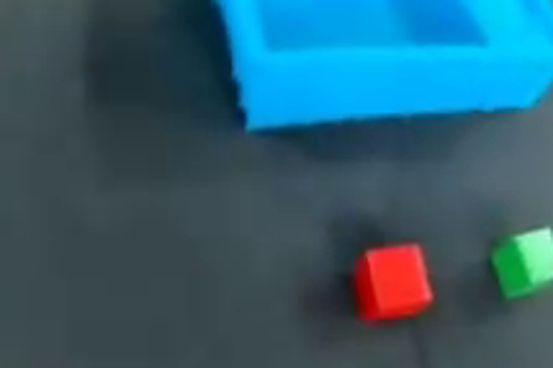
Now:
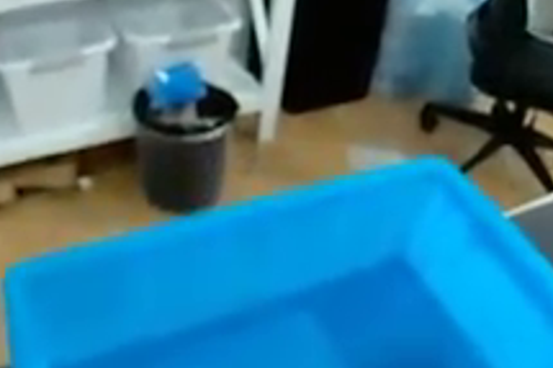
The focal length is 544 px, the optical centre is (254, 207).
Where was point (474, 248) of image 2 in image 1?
out of view
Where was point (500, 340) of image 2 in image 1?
[497, 24]
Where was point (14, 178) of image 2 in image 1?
out of view
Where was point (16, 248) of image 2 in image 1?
out of view
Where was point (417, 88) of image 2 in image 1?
out of view
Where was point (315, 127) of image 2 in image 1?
out of view
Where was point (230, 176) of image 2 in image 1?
out of view
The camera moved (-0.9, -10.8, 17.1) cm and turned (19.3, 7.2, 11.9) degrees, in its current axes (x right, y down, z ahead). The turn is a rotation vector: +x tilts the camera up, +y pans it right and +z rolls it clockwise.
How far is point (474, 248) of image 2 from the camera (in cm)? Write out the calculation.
Match in image 1: out of view, so can't triangulate
Estimated depth ≈ 26.5 cm
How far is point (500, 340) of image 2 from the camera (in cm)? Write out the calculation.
Match in image 1: (497, 24)
Lens distortion: too large to triangulate
Estimated depth ≈ 25.8 cm
